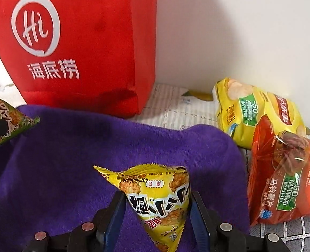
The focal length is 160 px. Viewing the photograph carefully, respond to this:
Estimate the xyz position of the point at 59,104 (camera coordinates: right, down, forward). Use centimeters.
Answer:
(-14.1, -3.8, 21.4)

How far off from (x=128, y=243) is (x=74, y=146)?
132 millimetres

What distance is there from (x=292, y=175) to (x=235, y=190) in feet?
0.234

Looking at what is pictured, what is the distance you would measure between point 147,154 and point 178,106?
109 mm

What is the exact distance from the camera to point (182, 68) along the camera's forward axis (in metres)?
0.272

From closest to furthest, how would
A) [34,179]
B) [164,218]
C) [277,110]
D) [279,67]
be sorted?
[164,218], [34,179], [277,110], [279,67]

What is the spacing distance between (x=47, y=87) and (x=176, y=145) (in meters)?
0.193

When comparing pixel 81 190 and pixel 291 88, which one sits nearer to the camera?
pixel 81 190

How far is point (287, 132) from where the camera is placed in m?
0.146

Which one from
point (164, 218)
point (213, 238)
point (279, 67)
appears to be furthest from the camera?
point (279, 67)

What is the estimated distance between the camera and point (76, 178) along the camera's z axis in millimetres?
166

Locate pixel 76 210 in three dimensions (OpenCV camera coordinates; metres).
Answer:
(-0.085, 0.086, 0.144)

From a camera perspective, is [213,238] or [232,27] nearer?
[213,238]

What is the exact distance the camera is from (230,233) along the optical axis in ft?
0.200

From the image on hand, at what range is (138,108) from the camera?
21.3cm

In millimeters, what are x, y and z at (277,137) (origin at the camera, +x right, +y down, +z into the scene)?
(127, 6, 137)

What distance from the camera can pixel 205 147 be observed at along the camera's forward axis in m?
0.164

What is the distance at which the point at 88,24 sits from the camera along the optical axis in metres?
0.120

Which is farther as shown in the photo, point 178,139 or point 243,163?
point 178,139

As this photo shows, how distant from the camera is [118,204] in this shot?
87mm

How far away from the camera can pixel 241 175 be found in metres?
0.136

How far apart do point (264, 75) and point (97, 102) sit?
0.280 meters

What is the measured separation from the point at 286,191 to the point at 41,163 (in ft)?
0.970
